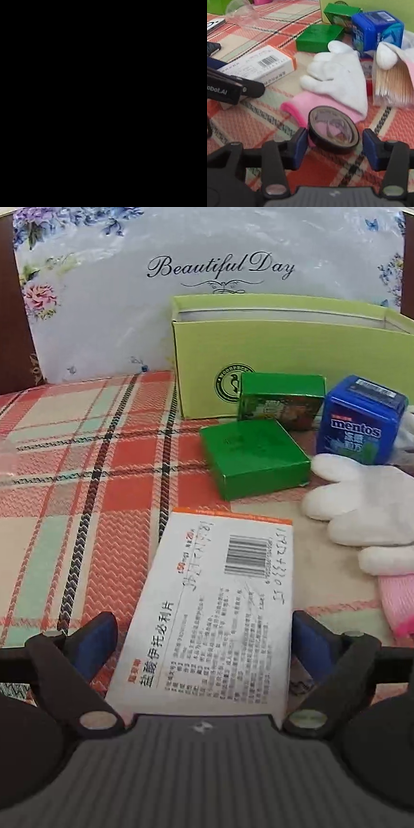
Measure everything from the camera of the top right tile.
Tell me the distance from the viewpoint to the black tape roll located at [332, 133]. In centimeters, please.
13.4 centimeters
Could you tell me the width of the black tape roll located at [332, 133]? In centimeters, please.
3.8 centimeters
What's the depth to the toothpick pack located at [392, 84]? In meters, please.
0.196 meters
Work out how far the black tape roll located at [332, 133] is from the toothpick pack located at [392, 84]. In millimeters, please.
93 millimeters
